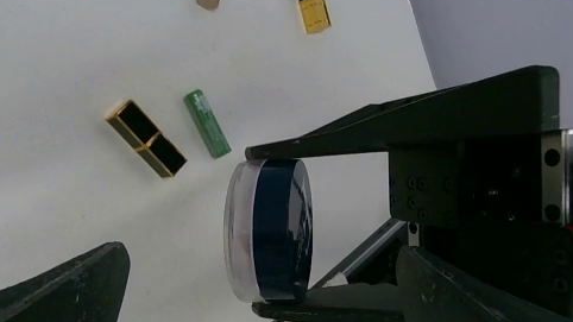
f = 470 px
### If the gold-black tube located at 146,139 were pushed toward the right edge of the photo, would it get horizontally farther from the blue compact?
no

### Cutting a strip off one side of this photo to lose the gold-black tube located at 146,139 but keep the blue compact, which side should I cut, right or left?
left

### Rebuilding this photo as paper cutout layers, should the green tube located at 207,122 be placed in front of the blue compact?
no

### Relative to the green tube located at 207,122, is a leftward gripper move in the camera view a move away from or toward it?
toward

